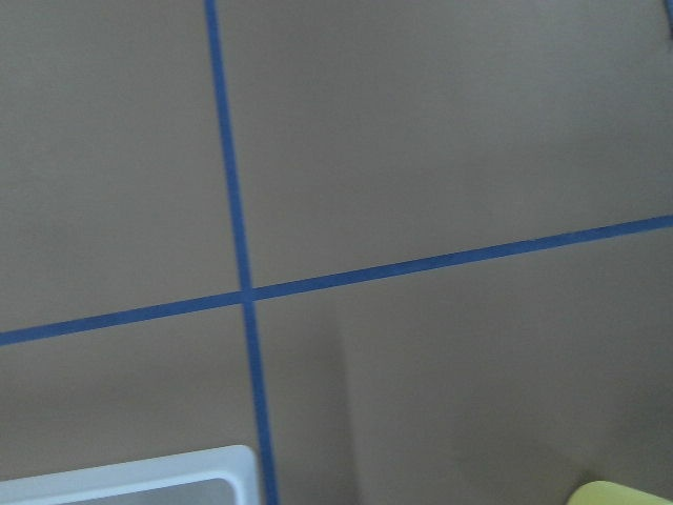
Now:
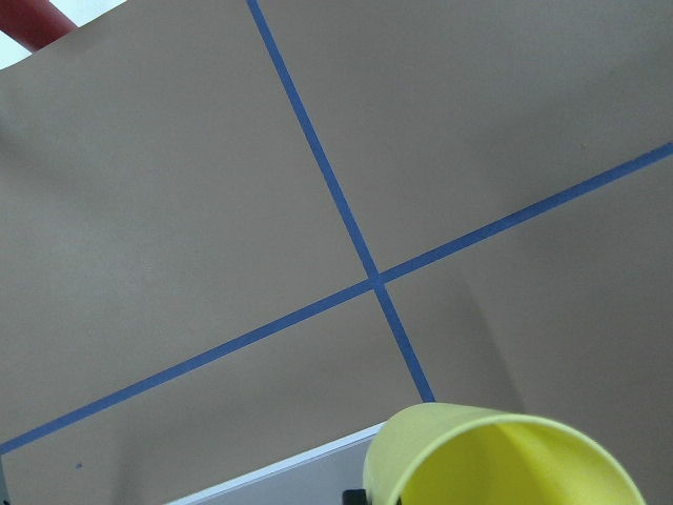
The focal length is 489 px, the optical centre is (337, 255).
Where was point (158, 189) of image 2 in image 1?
[20, 120]
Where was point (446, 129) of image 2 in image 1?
[364, 152]
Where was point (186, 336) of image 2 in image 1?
[11, 302]
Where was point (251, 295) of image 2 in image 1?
[102, 275]
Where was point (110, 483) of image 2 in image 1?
out of view
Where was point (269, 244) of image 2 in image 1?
[138, 222]
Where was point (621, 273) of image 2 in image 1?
[492, 350]
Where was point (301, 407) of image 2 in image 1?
[126, 414]
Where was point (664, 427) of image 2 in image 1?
out of view
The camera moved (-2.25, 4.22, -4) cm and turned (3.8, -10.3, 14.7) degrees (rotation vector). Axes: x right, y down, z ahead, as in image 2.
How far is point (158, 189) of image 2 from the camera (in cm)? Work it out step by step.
Same point in image 1: (20, 120)
Lens distortion: small
Corrected for the turn = (20, 120) rotated by (-3.8, 10.3, -14.7) degrees = (118, 230)
Disparity in y = 230 − 189 = 41 px
Pixels from centre = 230 − 255 = -25 px
Depth = (focal length × move down − pixels from centre × move ahead) / disparity = (489 × 4.22 − (-25) × (-4)) / 41 = (2063.58 − 100) / 41 = 1963.58 / 41 = 47.9 cm
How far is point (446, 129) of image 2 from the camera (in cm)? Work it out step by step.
Same point in image 1: (364, 152)
Lens distortion: small
Corrected for the turn = (364, 152) rotated by (-3.8, 10.3, -14.7) degrees = (429, 169)
Disparity in y = 169 − 129 = 40 px
Pixels from centre = 169 − 255 = -86 px
Depth = (focal length × move down − pixels from centre × move ahead) / disparity = (489 × 4.22 − (-86) × (-4)) / 40 = (2063.58 − 344) / 40 = 1719.58 / 40 = 43.0 cm
